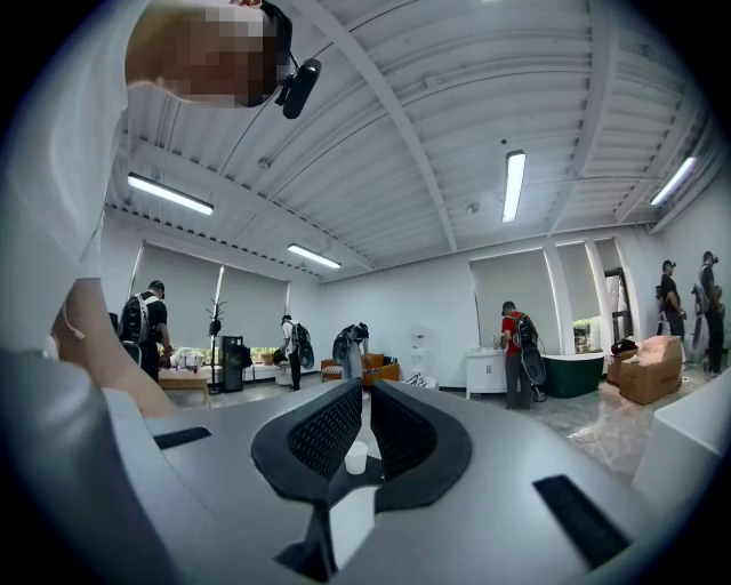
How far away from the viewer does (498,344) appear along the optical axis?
2459mm

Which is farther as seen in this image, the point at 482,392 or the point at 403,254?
the point at 403,254

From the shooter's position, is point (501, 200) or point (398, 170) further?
point (501, 200)

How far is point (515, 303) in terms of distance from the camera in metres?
2.496

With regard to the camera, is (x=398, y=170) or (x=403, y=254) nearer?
(x=398, y=170)

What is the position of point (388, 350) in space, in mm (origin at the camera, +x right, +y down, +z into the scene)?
(446, 1268, 3494)

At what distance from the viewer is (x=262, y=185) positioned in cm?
167.7

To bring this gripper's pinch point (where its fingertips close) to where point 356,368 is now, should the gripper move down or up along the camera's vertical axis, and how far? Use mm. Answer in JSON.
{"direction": "down", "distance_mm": 1217}

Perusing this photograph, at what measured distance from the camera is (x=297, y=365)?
2.739 m

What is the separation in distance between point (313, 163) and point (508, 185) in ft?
6.718

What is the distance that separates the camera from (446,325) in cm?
303.0

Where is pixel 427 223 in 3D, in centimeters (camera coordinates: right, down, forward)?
(94.6, -105.0, 253.5)

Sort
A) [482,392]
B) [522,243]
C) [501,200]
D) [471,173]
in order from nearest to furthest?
[471,173], [501,200], [482,392], [522,243]

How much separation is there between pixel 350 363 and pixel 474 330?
2249 mm

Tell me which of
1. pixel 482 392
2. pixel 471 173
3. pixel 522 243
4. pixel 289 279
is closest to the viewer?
pixel 471 173

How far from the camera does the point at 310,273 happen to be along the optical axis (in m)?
4.515

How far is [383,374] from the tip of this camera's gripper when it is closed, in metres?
3.231

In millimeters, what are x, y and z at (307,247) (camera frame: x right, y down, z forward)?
(-1185, -844, 3257)

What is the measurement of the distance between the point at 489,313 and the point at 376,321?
89.47 inches

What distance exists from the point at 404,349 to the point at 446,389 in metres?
1.098

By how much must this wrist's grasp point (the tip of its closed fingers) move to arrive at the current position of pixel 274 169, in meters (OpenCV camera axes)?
(-0.989, -1.343, 1.388)

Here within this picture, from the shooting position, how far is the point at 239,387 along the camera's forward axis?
2.383m

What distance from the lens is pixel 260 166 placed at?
1375mm

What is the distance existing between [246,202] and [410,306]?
3.236m

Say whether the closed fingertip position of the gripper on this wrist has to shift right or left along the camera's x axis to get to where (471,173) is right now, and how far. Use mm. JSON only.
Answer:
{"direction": "right", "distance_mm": 1164}

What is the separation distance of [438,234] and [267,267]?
11.918 feet

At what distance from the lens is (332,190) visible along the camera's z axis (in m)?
1.884
